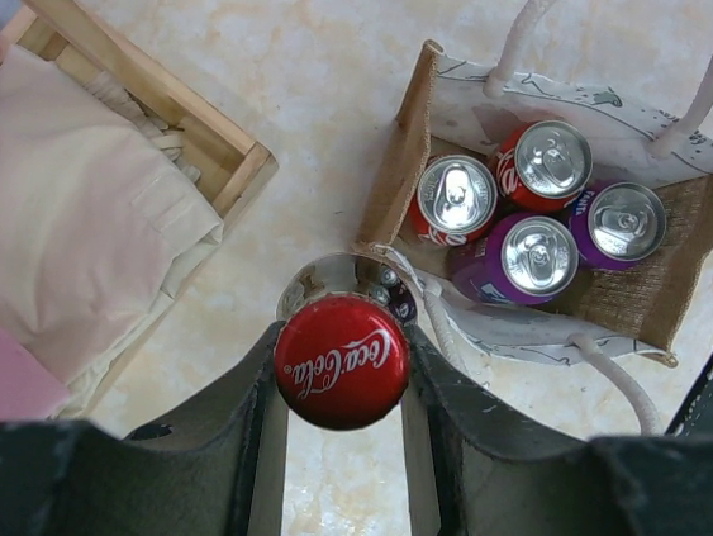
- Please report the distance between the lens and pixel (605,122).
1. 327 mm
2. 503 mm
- 1.
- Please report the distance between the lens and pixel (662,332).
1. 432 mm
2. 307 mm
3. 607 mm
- 2.
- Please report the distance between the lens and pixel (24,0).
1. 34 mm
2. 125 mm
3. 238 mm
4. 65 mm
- 3.
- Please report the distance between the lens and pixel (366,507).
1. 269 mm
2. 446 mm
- 2.
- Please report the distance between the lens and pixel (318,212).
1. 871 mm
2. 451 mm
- 2.
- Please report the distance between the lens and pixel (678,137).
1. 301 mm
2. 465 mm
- 1.
